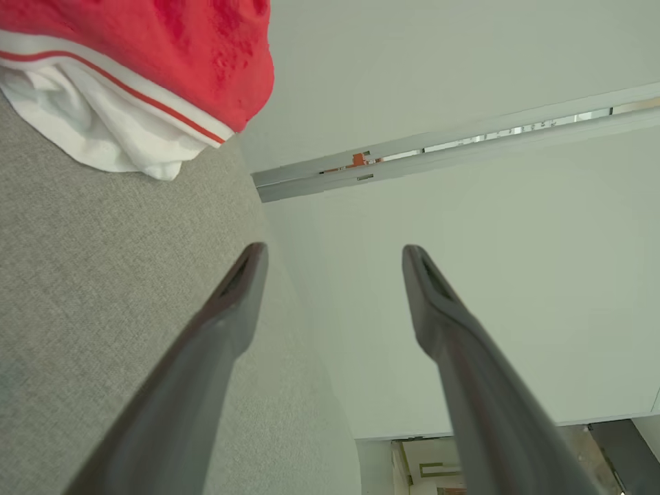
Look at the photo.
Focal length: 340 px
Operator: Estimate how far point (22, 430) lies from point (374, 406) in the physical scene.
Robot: 112.5 cm
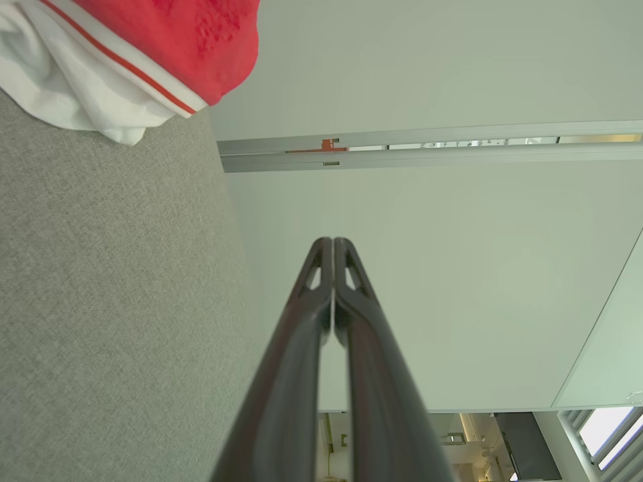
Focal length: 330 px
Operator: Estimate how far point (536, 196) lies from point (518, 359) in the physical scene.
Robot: 58.1 cm
